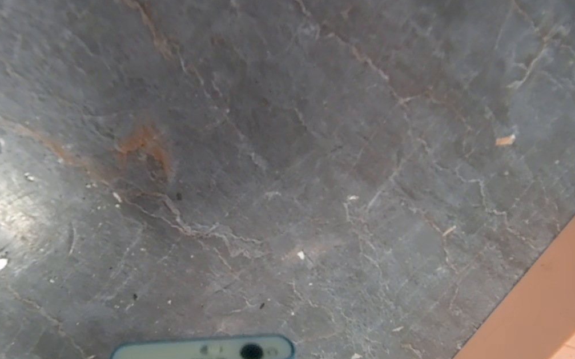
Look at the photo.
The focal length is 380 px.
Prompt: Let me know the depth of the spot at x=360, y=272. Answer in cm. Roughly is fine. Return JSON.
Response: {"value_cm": 17}

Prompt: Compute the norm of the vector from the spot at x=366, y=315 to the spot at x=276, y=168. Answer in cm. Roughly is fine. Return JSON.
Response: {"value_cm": 9}

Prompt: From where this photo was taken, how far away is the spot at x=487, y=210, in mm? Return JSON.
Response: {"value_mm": 188}

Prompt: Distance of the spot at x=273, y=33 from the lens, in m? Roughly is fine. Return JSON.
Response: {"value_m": 0.11}

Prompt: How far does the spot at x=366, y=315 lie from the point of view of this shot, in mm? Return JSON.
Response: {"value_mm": 186}

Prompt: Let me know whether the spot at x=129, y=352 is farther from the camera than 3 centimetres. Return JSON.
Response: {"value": true}

